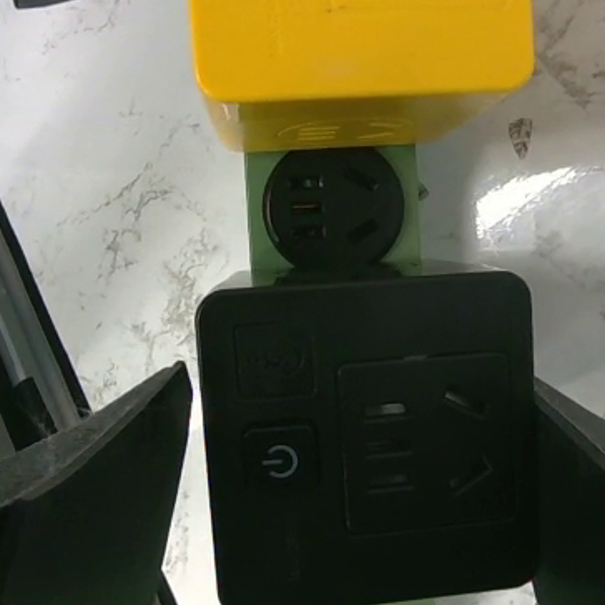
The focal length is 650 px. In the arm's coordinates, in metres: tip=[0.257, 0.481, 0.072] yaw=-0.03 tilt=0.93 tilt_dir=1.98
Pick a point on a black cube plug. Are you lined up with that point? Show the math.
Black cube plug: pixel (363, 441)
Spot straight below the gripper: (342, 383)
Gap right in the image ≈ 0.020 m
Gap up in the image ≈ -0.003 m
Image right, in the arm's axes = (cos(yaw), sin(yaw)) = (cos(-0.03), sin(-0.03)) = (1.000, -0.030)
Image up, in the arm's axes = (-sin(yaw), cos(yaw)) = (0.030, 1.000)
Move = gap right × image right + gap up × image up = 0.020 × (1.000, -0.030) + (-0.003) × (0.030, 1.000) = (0.020, -0.004) m
Target = tip + move = (0.257, 0.481) + (0.020, -0.004) = (0.277, 0.477) m
Distance to move = √(0.020² + (-0.004)²) = 0.02040 m
Lined up (within 0.02 m)? 0.02040 ≥ 0.02, so no
